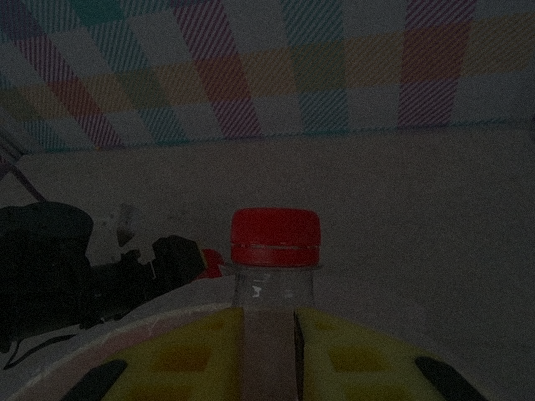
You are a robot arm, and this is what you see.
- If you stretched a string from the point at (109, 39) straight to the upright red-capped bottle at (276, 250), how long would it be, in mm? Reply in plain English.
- Approximately 636 mm.
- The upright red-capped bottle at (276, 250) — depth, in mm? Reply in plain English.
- It's roughly 94 mm from the lens.
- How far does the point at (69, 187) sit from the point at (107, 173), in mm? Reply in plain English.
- Somewhere around 88 mm.
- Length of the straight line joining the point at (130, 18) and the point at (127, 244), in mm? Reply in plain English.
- Close to 383 mm.
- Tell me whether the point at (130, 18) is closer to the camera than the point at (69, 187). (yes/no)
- yes
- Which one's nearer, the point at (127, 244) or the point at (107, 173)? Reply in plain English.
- The closer one is the point at (127, 244).
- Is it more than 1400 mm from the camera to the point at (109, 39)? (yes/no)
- no
